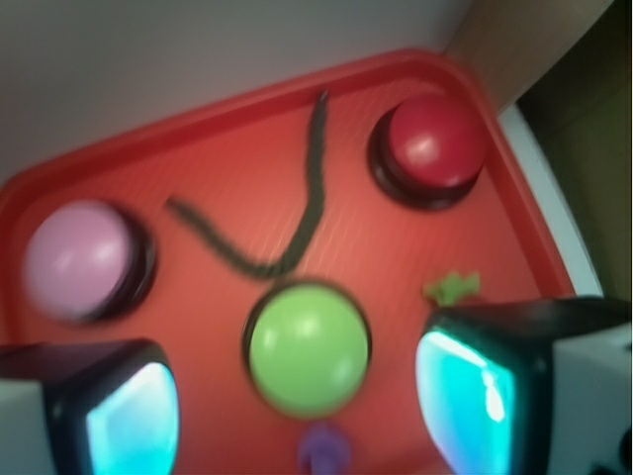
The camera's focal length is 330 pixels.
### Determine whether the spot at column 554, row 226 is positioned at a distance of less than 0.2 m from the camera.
Nope.

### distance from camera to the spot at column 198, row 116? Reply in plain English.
The distance from the camera to the spot at column 198, row 116 is 0.238 m.

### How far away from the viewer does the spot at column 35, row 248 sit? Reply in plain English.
The spot at column 35, row 248 appears at a camera distance of 0.202 m.

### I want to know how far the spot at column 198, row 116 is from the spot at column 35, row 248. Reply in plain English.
Measured in 3D, the distance from the spot at column 198, row 116 to the spot at column 35, row 248 is 0.143 m.

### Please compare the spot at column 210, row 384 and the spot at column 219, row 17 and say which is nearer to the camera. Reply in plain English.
Of the spot at column 210, row 384 and the spot at column 219, row 17, the one in front from the camera's view is the spot at column 219, row 17.

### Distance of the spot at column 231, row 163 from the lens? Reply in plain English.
From where the picture was taken, the spot at column 231, row 163 is about 0.248 m away.

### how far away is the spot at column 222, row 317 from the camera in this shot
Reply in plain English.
The z-distance from the camera to the spot at column 222, row 317 is 0.227 m.

